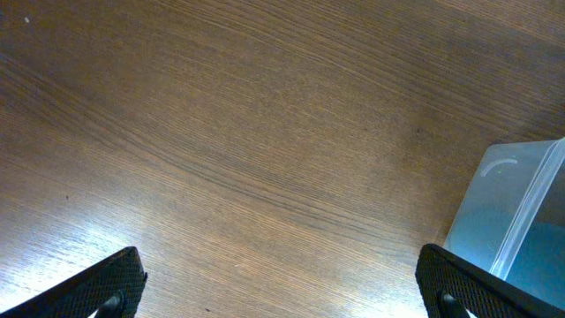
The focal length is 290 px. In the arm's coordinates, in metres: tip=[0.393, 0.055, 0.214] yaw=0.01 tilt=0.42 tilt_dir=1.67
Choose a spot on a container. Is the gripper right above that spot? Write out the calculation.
Container: pixel (507, 232)
Where the gripper would land: (289, 182)
Error right in the image ≈ 0.163 m
Error up in the image ≈ -0.024 m
Image right, in the arm's axes = (cos(yaw), sin(yaw)) = (cos(0.01), sin(0.01)) = (1.000, 0.010)
Image up, in the arm's axes = (-sin(yaw), cos(yaw)) = (-0.010, 1.000)
Move = error right × image right + error up × image up = 0.163 × (1.000, 0.010) + (-0.024) × (-0.010, 1.000) = (0.163, -0.022) m
Target = tip + move = (0.393, 0.055) + (0.163, -0.022) = (0.556, 0.033) m
Distance to move = √(0.163² + (-0.022)²) = 0.164 m
Lined up (within 0.02 m)? 0.164 ≥ 0.02, so no
